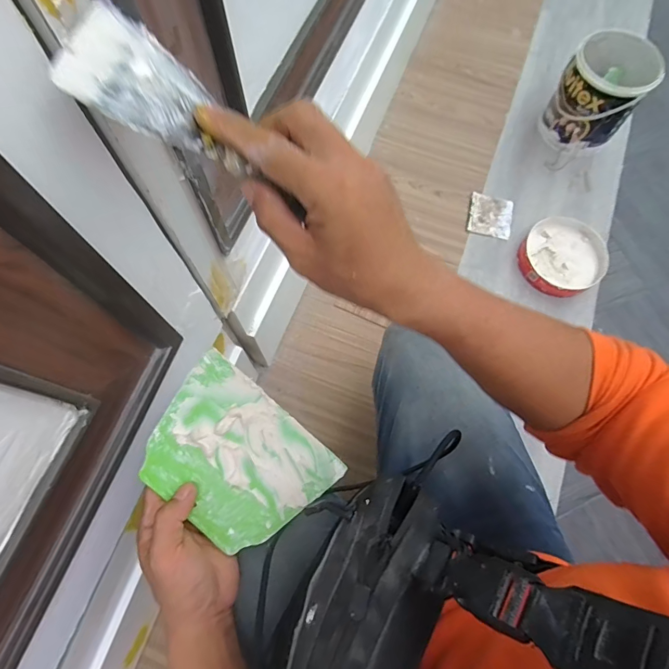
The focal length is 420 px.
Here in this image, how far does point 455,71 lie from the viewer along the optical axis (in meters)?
1.14

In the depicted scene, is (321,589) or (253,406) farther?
(253,406)

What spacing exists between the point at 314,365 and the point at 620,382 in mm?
617

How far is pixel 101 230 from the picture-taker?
287mm

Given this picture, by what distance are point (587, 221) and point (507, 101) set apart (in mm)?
402

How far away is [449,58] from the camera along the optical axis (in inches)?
45.66

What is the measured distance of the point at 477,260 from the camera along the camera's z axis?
0.92m

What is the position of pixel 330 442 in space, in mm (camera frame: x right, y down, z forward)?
(-8, 205, 787)

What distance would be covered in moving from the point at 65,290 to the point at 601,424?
0.39 metres

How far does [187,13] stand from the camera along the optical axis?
29.6 cm

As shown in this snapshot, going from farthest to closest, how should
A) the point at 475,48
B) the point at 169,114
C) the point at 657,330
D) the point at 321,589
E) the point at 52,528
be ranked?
1. the point at 475,48
2. the point at 657,330
3. the point at 52,528
4. the point at 321,589
5. the point at 169,114

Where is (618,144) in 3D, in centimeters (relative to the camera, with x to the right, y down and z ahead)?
(72.4, -48.5, 106.4)

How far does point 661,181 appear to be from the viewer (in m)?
1.03

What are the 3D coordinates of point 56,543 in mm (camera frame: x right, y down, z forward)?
(-247, 186, 371)

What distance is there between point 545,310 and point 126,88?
88.2 cm

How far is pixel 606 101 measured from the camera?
891mm

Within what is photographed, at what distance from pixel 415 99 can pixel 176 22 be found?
3.112ft

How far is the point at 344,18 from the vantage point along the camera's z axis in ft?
1.91

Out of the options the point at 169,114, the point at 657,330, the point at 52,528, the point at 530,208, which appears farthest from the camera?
the point at 530,208

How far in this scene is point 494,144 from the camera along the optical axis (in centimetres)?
104.8

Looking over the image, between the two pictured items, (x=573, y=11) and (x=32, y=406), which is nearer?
(x=32, y=406)

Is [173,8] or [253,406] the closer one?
[173,8]

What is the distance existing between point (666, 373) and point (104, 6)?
0.42m
